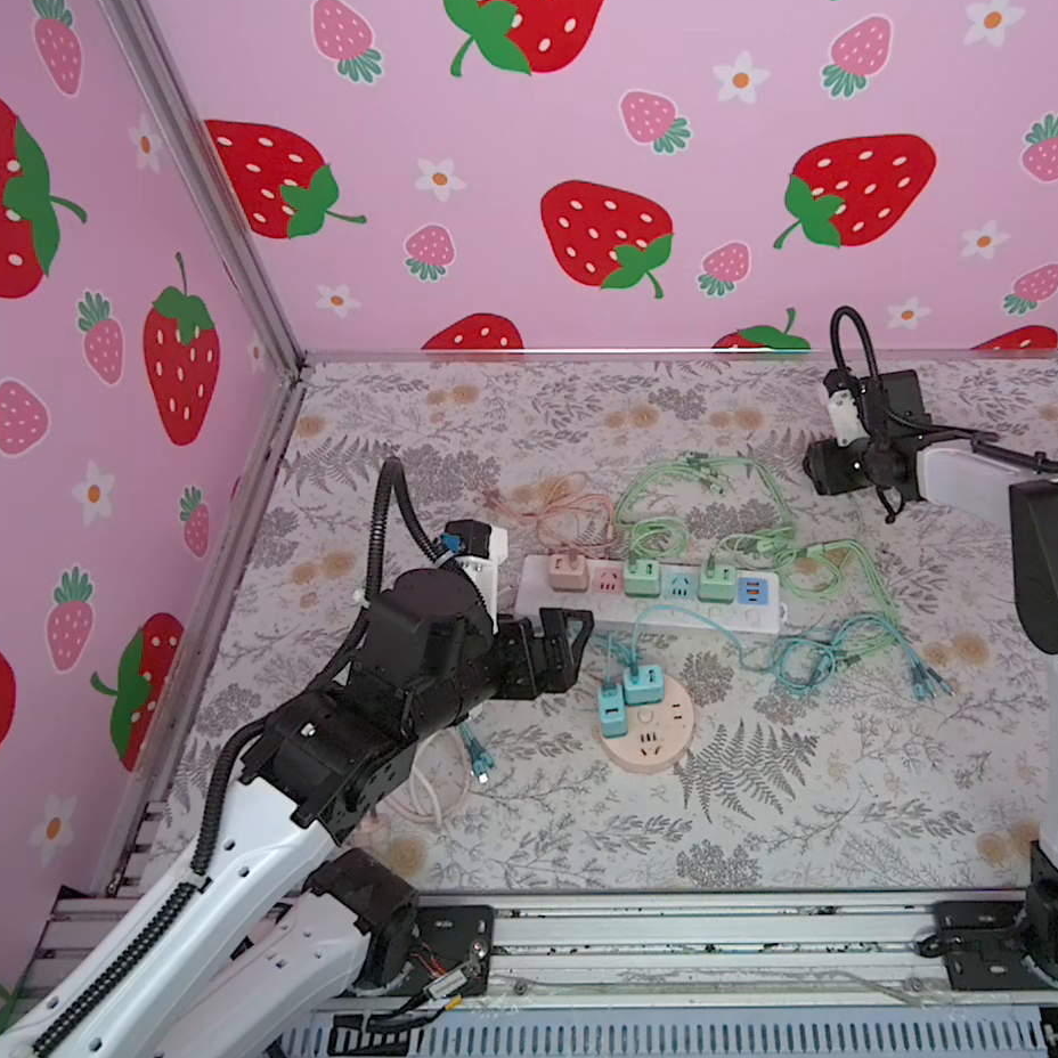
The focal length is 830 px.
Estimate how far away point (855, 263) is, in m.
1.157
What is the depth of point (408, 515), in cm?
64.4
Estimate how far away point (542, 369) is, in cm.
123.2
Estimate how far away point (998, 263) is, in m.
1.158
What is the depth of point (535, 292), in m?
1.197
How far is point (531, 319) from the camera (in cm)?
123.3
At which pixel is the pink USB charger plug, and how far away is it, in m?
(567, 570), 0.923 m
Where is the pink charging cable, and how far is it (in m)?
(575, 521), 1.061 m
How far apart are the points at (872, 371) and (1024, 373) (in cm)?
46.6
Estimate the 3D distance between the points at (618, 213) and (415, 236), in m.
0.277
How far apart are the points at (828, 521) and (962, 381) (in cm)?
33.6
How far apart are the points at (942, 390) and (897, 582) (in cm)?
34.0
